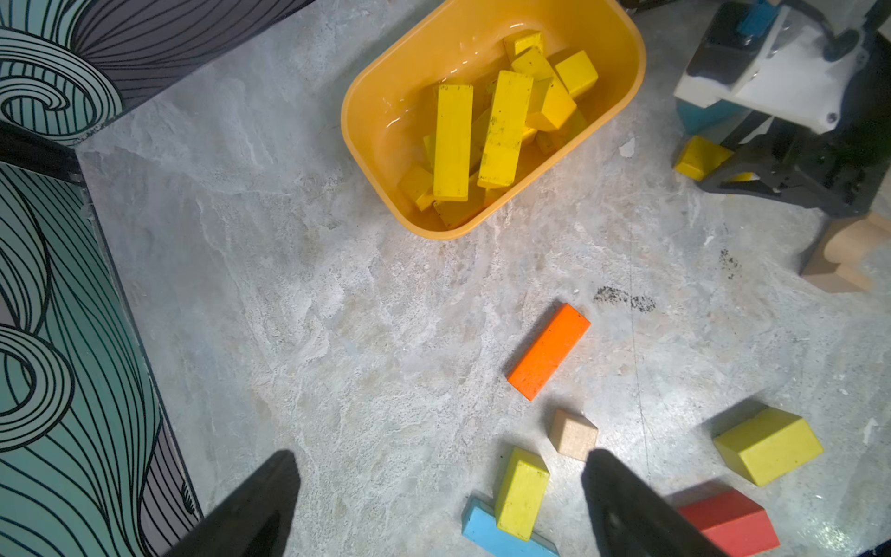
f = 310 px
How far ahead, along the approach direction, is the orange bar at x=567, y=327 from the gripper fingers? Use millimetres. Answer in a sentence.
The approach-axis offset between the TCP and the orange bar is 178mm.

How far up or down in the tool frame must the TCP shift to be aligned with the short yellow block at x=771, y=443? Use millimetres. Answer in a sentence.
The up/down offset of the short yellow block at x=771, y=443 from the tool axis, in the gripper's own frame, is 137mm down.

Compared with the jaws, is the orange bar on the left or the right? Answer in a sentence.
The side of the gripper that the orange bar is on is the right.

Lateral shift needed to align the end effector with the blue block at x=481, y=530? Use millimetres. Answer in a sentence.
With respect to the gripper tips, the lateral displacement of the blue block at x=481, y=530 is 37mm to the right.

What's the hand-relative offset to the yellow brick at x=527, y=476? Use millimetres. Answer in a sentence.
Expressed in the hand's own frame, the displacement to the yellow brick at x=527, y=476 is 75mm to the right, 174mm down and 107mm forward.

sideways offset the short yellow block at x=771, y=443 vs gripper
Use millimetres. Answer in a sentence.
The lateral shift required before the jaws line up with the short yellow block at x=771, y=443 is 271mm to the right.

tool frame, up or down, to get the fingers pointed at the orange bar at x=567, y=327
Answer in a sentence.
To aim directly at the orange bar at x=567, y=327, the end effector must shift, in its own frame, down.

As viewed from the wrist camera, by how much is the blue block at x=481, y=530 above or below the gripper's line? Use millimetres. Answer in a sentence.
In the gripper's frame, the blue block at x=481, y=530 sits relative to its pointing line, up or down, at 227mm down.

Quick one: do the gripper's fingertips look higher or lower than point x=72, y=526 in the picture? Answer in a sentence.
The gripper's fingertips are higher in the picture.

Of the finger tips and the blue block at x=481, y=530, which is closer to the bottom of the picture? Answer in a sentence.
The blue block at x=481, y=530 is closer to the bottom edge than the finger tips.

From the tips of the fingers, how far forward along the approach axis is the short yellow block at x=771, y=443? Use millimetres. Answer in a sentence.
Only counting the approach direction, the short yellow block at x=771, y=443 is forward of the fingertip plane by 109mm.

